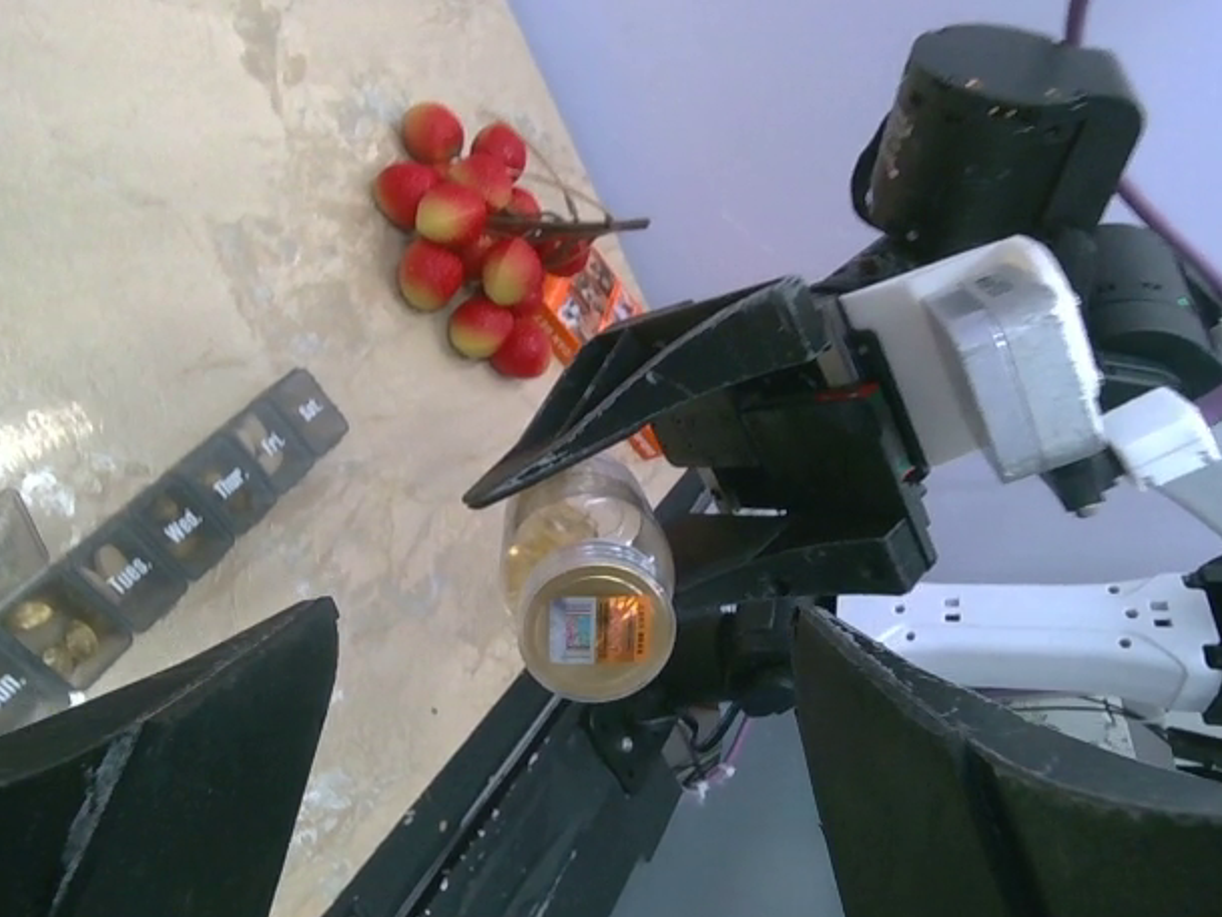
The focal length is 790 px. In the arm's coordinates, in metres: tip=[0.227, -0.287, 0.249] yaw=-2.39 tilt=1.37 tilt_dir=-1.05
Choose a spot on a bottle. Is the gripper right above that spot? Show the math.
Bottle: at (586, 566)
Spot straight below the gripper: (79, 723)
Gap right in the image ≈ 0.030 m
Gap up in the image ≈ 0.022 m
Image right, in the arm's axes = (cos(yaw), sin(yaw)) = (cos(-2.39), sin(-2.39)) = (-0.731, -0.683)
Image up, in the arm's axes = (-sin(yaw), cos(yaw)) = (0.683, -0.731)
Move = gap right × image right + gap up × image up = 0.030 × (-0.731, -0.683) + 0.022 × (0.683, -0.731) = (-0.007, -0.037) m
Target = tip + move = (0.227, -0.287) + (-0.007, -0.037) = (0.220, -0.324) m
Length of the move = √((-0.007)² + (-0.037)²) = 0.038 m
Lined up (within 0.02 m)? 0.038 ≥ 0.02, so no
